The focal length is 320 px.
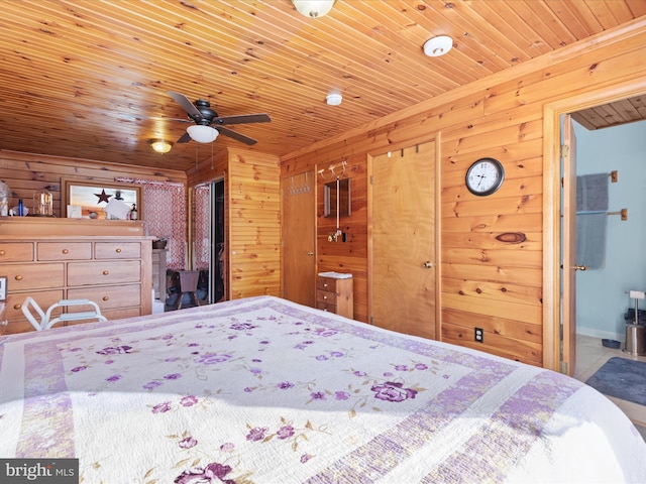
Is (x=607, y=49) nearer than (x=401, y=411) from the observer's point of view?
No

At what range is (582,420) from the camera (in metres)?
0.78

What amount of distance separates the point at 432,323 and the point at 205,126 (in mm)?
2594

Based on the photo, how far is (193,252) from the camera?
5996mm

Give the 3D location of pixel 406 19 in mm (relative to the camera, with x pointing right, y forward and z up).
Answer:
(481, 1875, 1285)

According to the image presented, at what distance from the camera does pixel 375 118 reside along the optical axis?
11.2ft

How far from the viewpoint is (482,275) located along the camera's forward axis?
260 cm

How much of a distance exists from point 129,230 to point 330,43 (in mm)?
2543

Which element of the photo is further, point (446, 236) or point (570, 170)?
point (446, 236)

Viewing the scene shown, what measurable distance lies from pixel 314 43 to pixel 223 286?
13.0ft

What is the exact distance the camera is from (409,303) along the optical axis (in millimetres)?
3133

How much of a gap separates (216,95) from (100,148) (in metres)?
2.77

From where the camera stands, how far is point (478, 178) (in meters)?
2.61

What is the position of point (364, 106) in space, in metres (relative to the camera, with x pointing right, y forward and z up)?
(0.40, 3.13, 1.31)

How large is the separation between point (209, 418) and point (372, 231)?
2928 mm

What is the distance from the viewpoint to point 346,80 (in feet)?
8.54

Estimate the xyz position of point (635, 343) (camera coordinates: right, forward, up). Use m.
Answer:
(3.05, 3.17, -0.99)

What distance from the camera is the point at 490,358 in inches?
46.2

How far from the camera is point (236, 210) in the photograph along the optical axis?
15.0 feet

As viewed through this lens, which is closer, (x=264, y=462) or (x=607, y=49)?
(x=264, y=462)

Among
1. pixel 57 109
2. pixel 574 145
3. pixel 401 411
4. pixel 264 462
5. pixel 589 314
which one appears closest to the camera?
pixel 264 462

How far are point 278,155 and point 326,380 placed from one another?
171 inches

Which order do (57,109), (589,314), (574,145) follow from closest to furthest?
1. (574,145)
2. (57,109)
3. (589,314)
